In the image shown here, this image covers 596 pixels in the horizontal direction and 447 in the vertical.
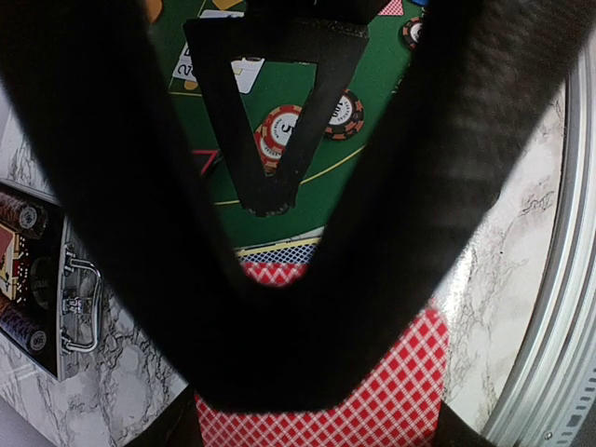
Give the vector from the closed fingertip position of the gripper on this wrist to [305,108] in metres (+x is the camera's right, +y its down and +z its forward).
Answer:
(0.000, -0.096, 0.014)

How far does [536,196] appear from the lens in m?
0.216

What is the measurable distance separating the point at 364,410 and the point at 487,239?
0.212 m

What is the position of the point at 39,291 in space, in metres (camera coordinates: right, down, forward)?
(-0.315, 0.073, 0.278)

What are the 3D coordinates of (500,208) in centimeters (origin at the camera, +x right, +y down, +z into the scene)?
(16.0, -1.8, 22.1)

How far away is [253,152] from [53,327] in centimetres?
32.0

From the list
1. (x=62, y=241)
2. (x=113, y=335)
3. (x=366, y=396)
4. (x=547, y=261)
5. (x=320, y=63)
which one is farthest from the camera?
(x=113, y=335)

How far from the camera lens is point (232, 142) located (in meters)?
0.104

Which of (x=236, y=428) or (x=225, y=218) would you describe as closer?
(x=236, y=428)

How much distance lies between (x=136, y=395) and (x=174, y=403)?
279 millimetres

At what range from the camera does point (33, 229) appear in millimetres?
274

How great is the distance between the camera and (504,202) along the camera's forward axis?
0.221m

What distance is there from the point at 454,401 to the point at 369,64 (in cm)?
30.0

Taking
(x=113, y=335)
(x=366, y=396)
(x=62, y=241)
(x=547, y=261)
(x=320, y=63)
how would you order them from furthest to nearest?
(x=113, y=335)
(x=62, y=241)
(x=547, y=261)
(x=320, y=63)
(x=366, y=396)

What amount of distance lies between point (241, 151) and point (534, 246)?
0.246m

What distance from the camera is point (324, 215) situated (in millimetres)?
241

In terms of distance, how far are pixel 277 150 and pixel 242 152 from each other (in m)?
0.129

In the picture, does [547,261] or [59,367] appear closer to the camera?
[547,261]

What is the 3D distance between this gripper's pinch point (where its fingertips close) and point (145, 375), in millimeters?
258

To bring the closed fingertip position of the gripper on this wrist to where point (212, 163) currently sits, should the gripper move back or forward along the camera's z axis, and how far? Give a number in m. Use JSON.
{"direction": "forward", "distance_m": 0.155}

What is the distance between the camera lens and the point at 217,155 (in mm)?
245

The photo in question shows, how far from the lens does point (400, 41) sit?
0.230 m

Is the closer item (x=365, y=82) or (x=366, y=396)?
(x=366, y=396)

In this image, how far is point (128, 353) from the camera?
273 millimetres

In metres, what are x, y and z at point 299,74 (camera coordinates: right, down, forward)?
(-0.004, -0.131, 0.243)

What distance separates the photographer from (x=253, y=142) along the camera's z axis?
0.105 m

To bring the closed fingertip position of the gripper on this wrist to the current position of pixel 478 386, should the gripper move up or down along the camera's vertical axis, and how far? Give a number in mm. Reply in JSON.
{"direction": "down", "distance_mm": 84}
